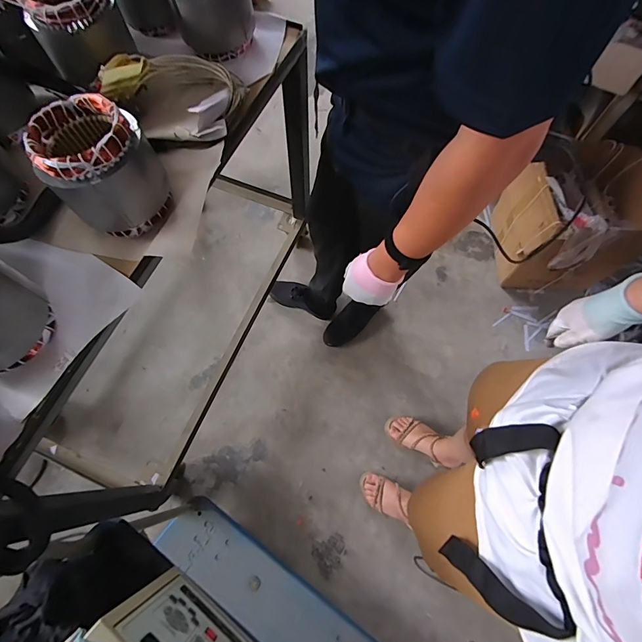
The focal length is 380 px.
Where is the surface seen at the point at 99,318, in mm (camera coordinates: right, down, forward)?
(-337, -4, 573)

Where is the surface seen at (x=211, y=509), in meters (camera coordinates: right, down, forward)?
(-0.329, 0.563, 1.129)

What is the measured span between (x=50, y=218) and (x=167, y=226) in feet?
0.757

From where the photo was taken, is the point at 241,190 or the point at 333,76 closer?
the point at 333,76

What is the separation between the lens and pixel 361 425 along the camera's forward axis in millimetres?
1352

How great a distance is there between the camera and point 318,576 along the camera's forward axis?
3.870ft

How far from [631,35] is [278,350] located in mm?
1458

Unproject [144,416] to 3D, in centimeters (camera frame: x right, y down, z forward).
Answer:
(-64.1, 34.7, 137.2)

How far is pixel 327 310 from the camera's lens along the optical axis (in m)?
1.429

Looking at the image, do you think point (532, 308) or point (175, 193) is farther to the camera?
point (532, 308)

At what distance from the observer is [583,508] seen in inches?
10.22

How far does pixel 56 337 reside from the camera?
579 millimetres

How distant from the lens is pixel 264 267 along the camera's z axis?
1.661 m

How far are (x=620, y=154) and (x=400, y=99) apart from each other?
132.7cm

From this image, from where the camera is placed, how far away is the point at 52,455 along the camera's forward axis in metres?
1.087

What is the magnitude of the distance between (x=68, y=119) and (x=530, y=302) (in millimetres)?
1606

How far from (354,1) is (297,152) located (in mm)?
840

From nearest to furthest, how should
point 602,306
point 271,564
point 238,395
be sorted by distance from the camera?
1. point 602,306
2. point 271,564
3. point 238,395

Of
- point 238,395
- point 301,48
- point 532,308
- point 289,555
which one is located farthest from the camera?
point 532,308

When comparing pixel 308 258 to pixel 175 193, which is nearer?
pixel 175 193

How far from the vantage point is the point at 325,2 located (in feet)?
1.406

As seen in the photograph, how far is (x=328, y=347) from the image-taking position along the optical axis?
1.467 meters

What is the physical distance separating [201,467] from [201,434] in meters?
0.109
